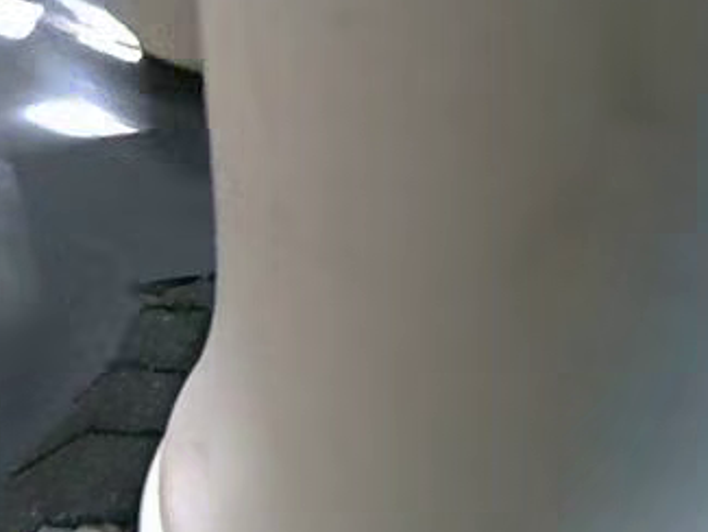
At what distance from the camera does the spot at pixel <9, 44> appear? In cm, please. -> 20.2 centimetres from the camera.
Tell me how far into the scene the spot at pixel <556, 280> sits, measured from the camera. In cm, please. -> 5.0 centimetres, roughly.
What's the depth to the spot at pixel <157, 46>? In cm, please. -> 20.3 centimetres.
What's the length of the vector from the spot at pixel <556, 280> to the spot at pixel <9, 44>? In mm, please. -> I'd say 184 millimetres.
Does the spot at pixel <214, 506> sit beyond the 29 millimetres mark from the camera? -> yes
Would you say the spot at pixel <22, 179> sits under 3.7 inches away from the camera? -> no
